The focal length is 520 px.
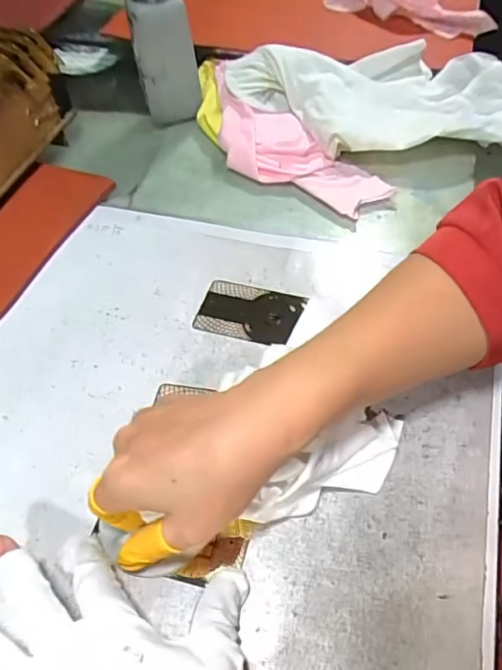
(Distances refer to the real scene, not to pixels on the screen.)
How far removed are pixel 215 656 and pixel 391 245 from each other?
318 mm

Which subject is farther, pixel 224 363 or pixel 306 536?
pixel 224 363

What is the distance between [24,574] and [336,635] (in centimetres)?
15.5

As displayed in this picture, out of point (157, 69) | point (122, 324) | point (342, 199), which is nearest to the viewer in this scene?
point (122, 324)

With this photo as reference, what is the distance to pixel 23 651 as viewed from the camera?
0.23 metres

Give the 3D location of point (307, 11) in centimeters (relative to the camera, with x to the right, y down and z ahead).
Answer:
(7.8, -43.8, 71.9)

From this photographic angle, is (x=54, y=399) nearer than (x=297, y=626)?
No

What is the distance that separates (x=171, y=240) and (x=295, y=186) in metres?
0.12

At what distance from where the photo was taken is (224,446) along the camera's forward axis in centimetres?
23.8

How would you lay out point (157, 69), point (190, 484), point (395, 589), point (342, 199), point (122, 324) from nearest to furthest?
point (190, 484), point (395, 589), point (122, 324), point (342, 199), point (157, 69)

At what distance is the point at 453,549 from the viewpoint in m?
0.27

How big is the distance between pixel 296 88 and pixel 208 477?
412 mm

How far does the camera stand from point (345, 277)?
39.8 cm

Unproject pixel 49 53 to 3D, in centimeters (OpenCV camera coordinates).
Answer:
(-17.4, -24.4, 46.7)

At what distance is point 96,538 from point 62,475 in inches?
1.95

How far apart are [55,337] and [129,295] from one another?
61 mm

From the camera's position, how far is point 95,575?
0.828 feet

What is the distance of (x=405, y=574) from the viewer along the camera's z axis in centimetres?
26.3

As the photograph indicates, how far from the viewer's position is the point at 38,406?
342 millimetres

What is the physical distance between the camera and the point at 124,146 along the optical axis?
0.55m

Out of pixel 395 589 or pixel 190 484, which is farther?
pixel 395 589

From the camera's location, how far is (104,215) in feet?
1.49

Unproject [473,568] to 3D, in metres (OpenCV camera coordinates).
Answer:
(0.117, 0.122, 0.263)
